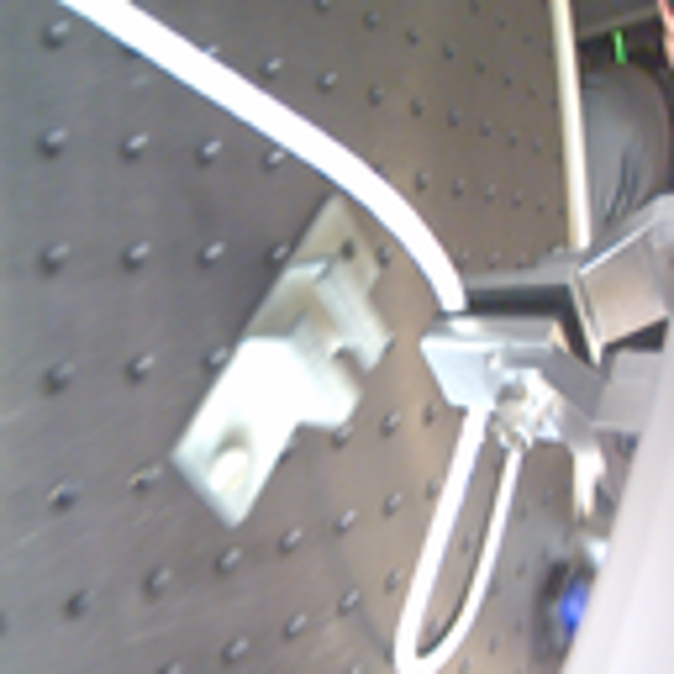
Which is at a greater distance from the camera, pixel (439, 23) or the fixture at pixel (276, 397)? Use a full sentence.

Between pixel (439, 23) and the fixture at pixel (276, 397), the one lying at greater depth is pixel (439, 23).

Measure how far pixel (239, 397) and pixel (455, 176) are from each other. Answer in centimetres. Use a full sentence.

Measured in 3D, the distance from pixel (239, 397) to pixel (455, 176) is 13.9 cm.

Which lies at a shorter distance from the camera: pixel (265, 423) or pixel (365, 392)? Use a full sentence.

In this photo, of pixel (265, 423) and pixel (365, 392), the one closer to the camera is pixel (265, 423).

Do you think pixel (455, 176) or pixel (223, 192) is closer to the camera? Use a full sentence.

Of pixel (455, 176) and pixel (223, 192), the shallower in depth is pixel (223, 192).

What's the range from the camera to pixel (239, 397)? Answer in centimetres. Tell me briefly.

Looking through the camera, pixel (239, 397) is about 18.6 cm away.

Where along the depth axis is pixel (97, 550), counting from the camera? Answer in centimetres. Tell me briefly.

The z-distance from the camera to pixel (97, 550) is 15.8 cm.

